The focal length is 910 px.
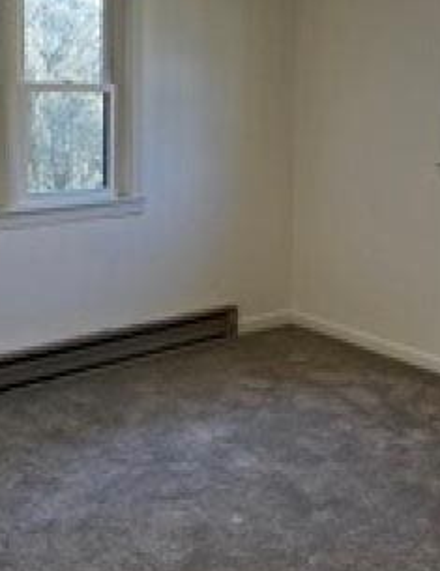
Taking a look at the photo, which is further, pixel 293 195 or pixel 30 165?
pixel 293 195

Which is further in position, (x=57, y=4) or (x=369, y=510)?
(x=57, y=4)

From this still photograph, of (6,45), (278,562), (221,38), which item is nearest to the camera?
(278,562)

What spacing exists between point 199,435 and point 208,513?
0.65 metres

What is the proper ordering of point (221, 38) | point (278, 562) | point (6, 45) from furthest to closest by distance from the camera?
point (221, 38)
point (6, 45)
point (278, 562)

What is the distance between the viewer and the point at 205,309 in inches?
194

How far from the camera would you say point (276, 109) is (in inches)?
198

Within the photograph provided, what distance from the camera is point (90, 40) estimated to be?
14.2 feet

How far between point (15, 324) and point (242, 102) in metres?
1.68

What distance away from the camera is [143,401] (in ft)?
13.6

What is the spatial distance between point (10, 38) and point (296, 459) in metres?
2.16

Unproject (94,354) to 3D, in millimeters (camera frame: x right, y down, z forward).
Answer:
(-602, 325, 4485)

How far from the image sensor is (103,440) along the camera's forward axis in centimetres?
373

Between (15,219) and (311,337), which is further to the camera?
(311,337)

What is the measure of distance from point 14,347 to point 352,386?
62.1 inches

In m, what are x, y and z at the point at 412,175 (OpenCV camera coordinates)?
(0.97, -0.55, 4.51)

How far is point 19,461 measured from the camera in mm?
3546

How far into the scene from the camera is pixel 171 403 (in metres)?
4.13

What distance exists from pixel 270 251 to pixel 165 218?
77 cm

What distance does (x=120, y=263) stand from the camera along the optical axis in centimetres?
458

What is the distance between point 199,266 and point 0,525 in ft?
6.90

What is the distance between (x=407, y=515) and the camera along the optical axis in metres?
3.15

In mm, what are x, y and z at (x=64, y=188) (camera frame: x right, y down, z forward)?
(-746, -469, 4379)
